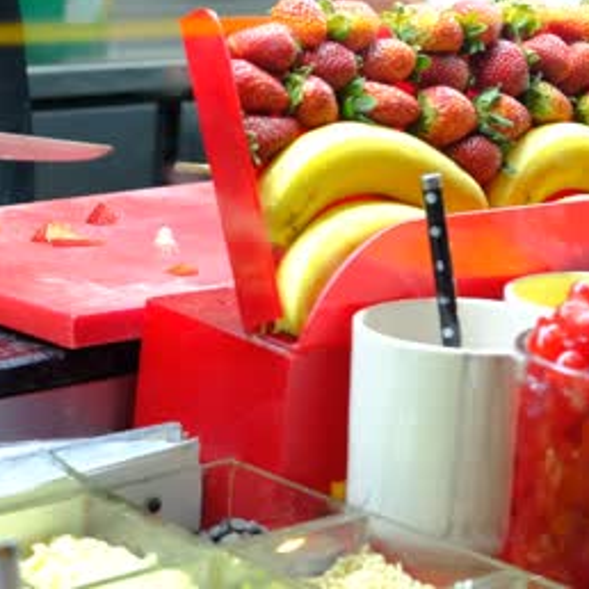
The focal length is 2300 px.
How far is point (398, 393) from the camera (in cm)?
124.1
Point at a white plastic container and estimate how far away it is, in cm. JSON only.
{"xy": [434, 418], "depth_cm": 123.5}
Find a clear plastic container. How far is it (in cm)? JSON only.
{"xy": [259, 498], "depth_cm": 130.2}
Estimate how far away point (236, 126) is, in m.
1.342
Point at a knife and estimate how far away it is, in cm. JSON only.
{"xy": [5, 147], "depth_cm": 171.8}
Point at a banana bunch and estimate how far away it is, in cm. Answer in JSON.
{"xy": [345, 202], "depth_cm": 138.8}
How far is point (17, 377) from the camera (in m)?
1.465
